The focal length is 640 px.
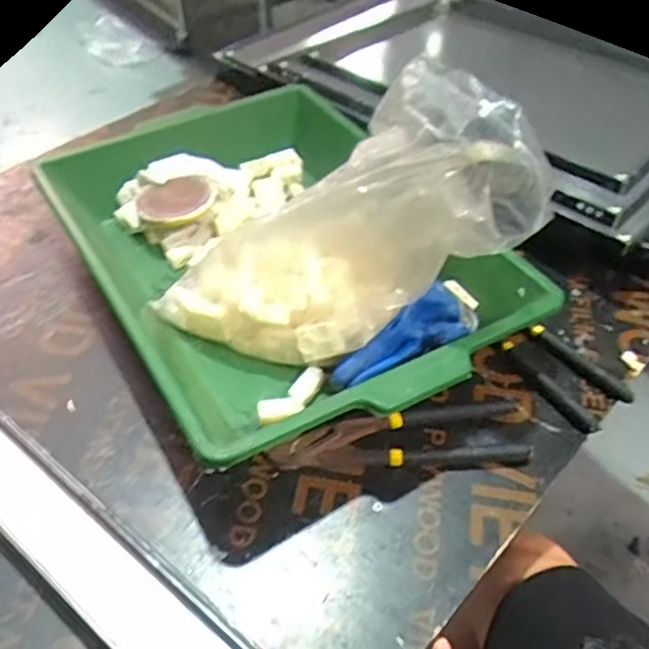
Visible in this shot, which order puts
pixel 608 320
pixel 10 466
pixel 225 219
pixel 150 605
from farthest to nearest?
1. pixel 225 219
2. pixel 608 320
3. pixel 10 466
4. pixel 150 605

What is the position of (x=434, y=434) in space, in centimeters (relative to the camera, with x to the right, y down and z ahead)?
(10.2, 10.2, 59.3)

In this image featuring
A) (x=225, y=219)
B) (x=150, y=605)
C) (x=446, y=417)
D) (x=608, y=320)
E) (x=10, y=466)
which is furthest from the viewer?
(x=225, y=219)

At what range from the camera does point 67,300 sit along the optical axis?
0.695 metres

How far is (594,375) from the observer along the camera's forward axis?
631mm

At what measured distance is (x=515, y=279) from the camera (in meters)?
0.643

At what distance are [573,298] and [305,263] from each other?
30.8 cm

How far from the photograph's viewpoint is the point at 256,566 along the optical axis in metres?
0.507

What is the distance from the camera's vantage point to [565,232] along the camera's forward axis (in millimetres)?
733

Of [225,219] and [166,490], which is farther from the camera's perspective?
[225,219]

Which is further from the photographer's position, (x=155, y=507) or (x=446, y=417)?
(x=446, y=417)

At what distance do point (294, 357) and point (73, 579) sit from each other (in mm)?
266

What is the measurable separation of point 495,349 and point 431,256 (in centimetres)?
14.8

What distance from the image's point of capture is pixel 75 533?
0.495 metres

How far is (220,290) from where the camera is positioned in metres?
0.635

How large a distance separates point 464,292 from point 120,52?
2361 mm

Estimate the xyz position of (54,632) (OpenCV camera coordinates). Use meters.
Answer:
(-0.201, 0.229, 0.476)

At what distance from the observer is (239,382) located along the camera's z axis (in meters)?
0.628

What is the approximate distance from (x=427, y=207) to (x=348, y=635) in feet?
1.110

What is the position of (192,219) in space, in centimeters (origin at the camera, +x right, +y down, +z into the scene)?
(-15.5, -12.3, 75.0)

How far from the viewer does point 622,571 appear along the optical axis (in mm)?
1209

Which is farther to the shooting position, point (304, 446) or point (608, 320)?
point (608, 320)

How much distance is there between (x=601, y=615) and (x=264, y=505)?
312 millimetres
